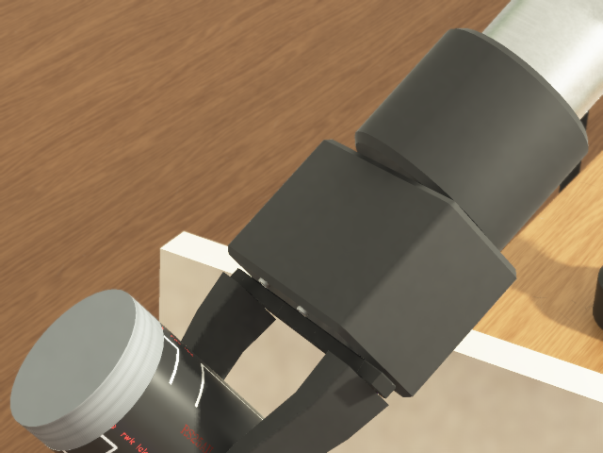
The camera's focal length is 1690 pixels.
### Is the surface at [23, 391] set back farther from the camera than the surface at [125, 286]?
no

### Which is further off, the surface at [430, 329] or the surface at [171, 24]?
the surface at [171, 24]

### How far from the camera would you say the surface at [112, 319] is? A rough figure will do.
60cm

### What distance is the surface at [201, 314] from the camera at? A rough figure will do.
67cm

### the depth at the surface at [4, 394]? A rough figure will do.
224cm

### What distance is there between the surface at [23, 391] and the surface at [4, 394]? A rough figure will do.
168cm

### Please compute the straight-line distance between the surface at [125, 286] and the surface at [201, 314]. A rough figure will do.
185cm

